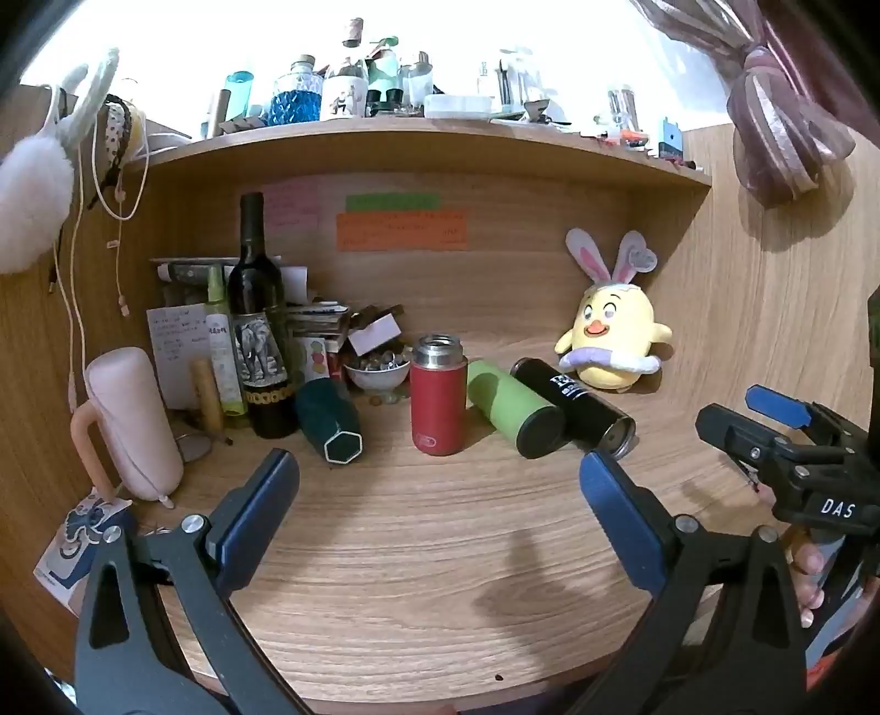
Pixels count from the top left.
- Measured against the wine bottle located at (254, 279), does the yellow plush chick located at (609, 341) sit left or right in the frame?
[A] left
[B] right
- B
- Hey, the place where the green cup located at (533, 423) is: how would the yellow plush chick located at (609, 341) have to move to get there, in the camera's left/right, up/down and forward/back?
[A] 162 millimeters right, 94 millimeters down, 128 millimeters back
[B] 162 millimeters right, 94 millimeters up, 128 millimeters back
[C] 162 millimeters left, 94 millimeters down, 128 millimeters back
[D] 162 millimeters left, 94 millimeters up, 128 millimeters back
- C
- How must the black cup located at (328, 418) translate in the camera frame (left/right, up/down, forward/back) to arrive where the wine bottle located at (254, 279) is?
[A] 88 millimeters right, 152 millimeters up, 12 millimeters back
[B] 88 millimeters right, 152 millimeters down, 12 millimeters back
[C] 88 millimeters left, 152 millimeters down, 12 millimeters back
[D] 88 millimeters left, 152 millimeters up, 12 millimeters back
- D
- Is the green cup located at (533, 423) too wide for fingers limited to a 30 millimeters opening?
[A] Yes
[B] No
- A
